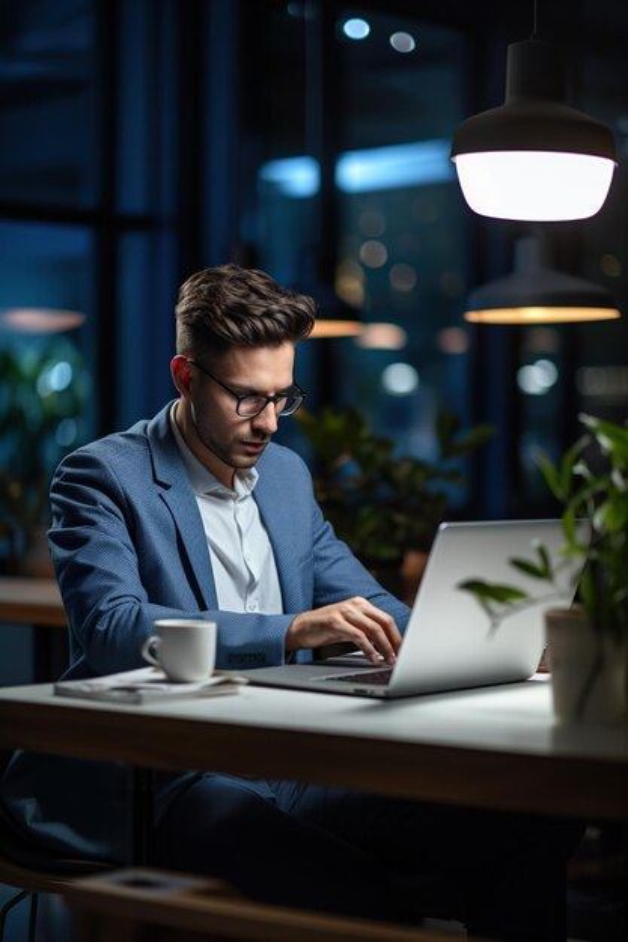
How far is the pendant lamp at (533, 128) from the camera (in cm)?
291.0
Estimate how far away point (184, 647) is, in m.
2.307
